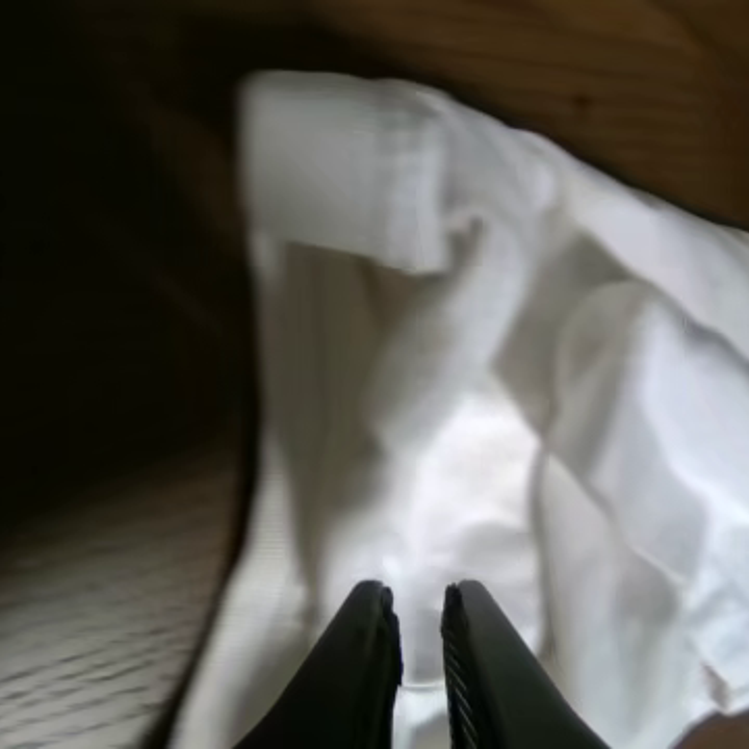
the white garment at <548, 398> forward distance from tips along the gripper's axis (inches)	2.1
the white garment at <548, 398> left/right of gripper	right
